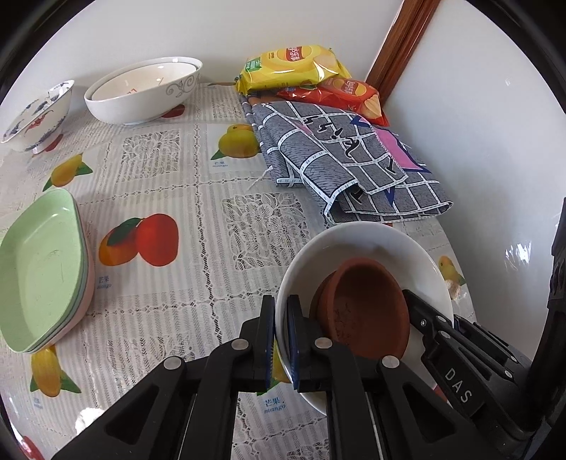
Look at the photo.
[request] How far does the surface at (432,337) lie from the point of view of this shot?
A. 0.02 meters B. 0.05 meters C. 0.19 meters D. 0.10 meters
[reply] D. 0.10 meters
[request] Can you measure the surface at (96,283) to the surface at (223,72)?
A. 0.10 meters B. 0.44 meters C. 0.21 meters
[reply] B. 0.44 meters
[request] Depth to the surface at (246,154), please.
A. 0.53 meters B. 0.25 meters C. 0.11 meters
[reply] B. 0.25 meters
